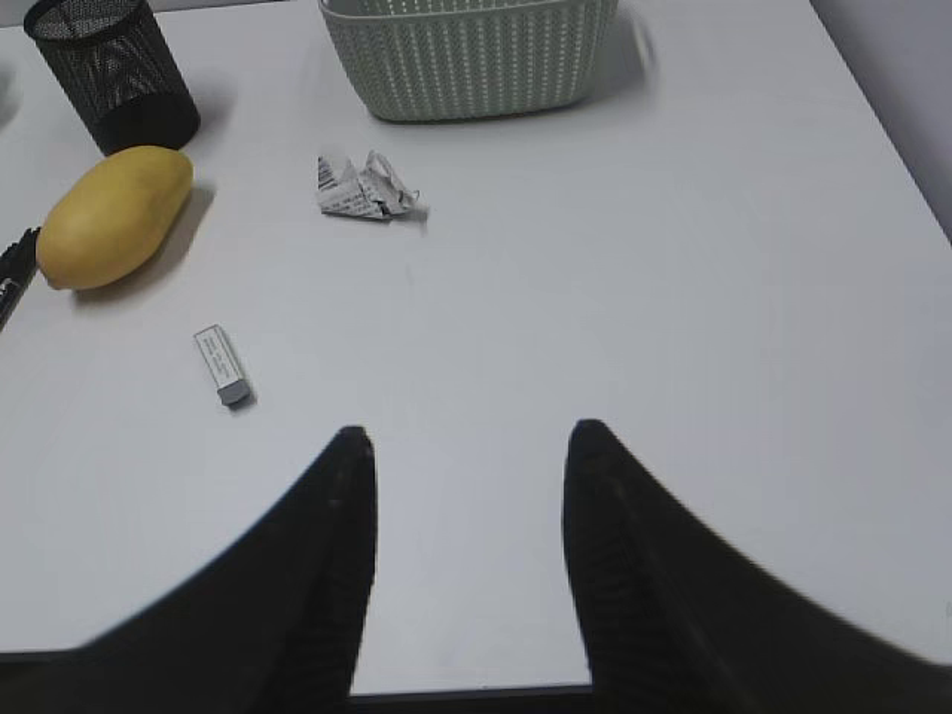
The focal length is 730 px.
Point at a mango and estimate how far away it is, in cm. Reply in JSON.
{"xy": [116, 214], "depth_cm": 42.0}
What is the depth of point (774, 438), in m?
0.347
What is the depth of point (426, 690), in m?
0.293
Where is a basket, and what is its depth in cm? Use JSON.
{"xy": [469, 58], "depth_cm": 46.5}
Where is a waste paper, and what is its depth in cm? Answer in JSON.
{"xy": [365, 189], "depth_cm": 47.3}
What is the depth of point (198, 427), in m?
0.377
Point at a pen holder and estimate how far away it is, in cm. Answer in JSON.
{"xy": [112, 72], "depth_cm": 47.0}
